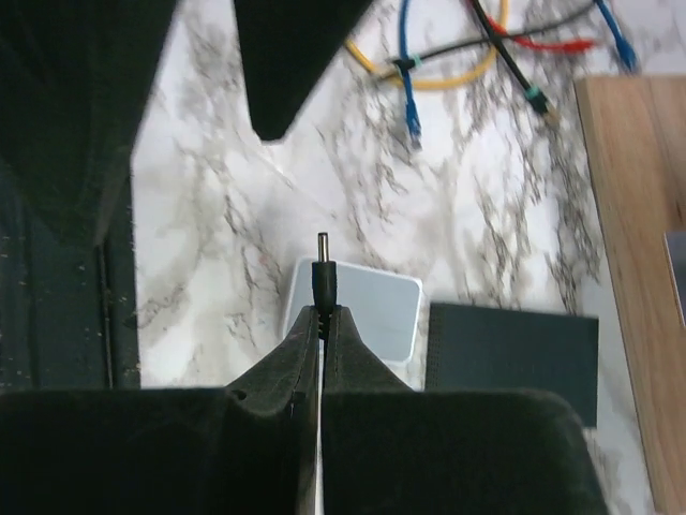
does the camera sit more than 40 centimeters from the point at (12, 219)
Nope
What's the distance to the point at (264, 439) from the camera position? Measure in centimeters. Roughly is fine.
5 centimeters
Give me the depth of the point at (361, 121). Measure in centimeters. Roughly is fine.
36 centimeters
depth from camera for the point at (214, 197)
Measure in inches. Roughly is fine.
13 inches
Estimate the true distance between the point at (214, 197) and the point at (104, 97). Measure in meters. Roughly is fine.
0.26 meters
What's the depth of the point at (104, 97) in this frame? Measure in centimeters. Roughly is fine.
6 centimeters
